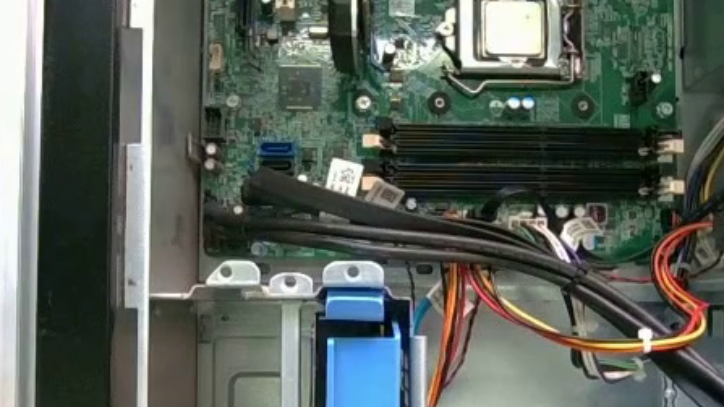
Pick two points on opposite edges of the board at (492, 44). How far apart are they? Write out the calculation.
Actual span ≈ 24.5 cm
Opposite edges: (204, 44), (674, 44)
Span in the image = 674 - 204 = 470 px
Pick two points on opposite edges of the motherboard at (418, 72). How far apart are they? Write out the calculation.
Actual span ≈ 24.5 cm
Opposite edges: (203, 72), (674, 72)
Span in the image = 674 - 203 = 471 px
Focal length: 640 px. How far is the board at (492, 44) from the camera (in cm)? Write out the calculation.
Distance = focal length × actual span / span in the image = 640 × 24.5 / 470 = 33.4 cm
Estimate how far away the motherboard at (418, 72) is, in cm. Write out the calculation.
Distance = focal length × actual span / span in the image = 640 × 24.5 / 471 = 33.3 cm
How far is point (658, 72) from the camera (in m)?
0.33
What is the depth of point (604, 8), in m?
0.34
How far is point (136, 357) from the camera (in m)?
0.17
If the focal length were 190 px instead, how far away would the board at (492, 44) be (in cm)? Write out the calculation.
Distance = focal length × actual span / span in the image = 190 × 24.5 / 470 = 9.9 cm
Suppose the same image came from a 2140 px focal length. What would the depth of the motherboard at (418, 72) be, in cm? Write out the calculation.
Distance = focal length × actual span / span in the image = 2140 × 24.5 / 471 = 111.3 cm
